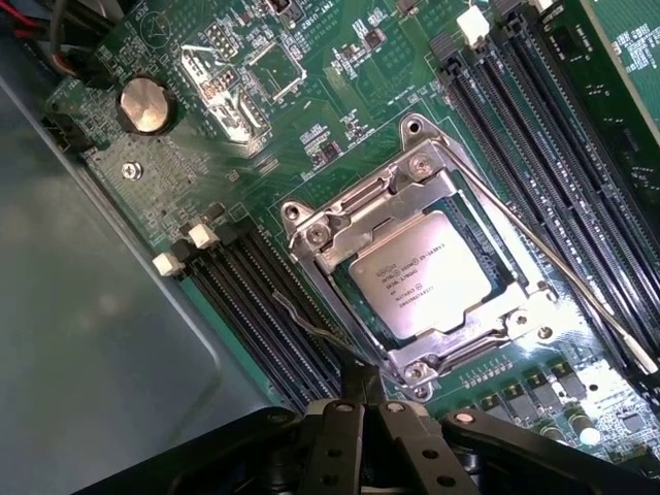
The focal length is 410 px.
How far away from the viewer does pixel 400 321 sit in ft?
0.526

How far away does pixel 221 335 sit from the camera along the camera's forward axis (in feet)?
0.600

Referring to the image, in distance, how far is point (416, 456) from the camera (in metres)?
0.081

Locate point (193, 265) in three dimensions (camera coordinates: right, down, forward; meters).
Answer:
(-0.054, 0.005, 0.161)

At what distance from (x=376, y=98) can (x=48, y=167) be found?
13.1cm

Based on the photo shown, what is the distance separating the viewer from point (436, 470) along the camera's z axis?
0.076 m

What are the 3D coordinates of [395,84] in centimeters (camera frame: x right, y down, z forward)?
(2.3, -6.0, 14.4)

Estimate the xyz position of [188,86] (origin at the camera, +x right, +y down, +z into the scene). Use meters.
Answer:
(-0.055, -0.064, 0.156)

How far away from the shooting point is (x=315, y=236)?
0.159 meters

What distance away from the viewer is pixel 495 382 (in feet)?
0.554

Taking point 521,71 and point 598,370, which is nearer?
point 521,71

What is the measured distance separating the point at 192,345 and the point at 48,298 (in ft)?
0.195

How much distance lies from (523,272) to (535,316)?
0.058ft

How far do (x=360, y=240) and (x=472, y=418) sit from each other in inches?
2.94

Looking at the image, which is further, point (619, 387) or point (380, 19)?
point (619, 387)

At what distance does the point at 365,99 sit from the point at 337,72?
1.4cm

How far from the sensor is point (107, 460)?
11.7 cm

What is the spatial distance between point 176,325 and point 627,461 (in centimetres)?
20.0

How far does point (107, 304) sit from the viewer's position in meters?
0.147

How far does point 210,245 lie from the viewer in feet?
0.509

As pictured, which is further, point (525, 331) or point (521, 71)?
point (525, 331)
